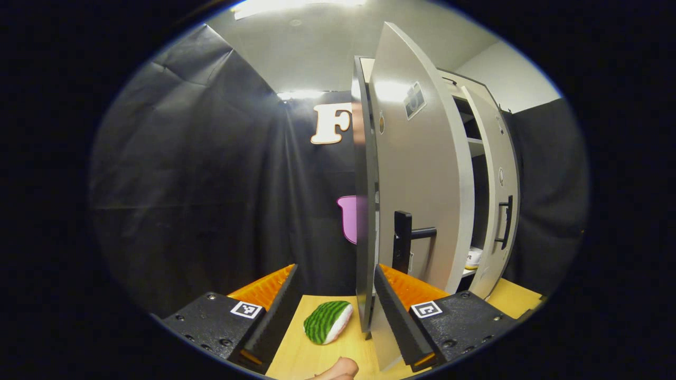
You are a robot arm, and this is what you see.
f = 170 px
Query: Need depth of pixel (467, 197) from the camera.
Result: 9.5 cm
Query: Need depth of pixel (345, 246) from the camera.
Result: 93.2 cm
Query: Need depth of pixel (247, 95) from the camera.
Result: 50.2 cm
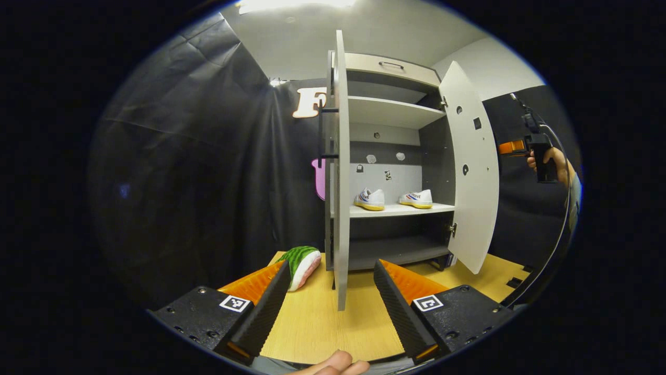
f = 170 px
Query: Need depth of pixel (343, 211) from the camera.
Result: 24.0 cm
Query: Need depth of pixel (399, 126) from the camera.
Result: 78.1 cm
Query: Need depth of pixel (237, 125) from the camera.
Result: 65.0 cm
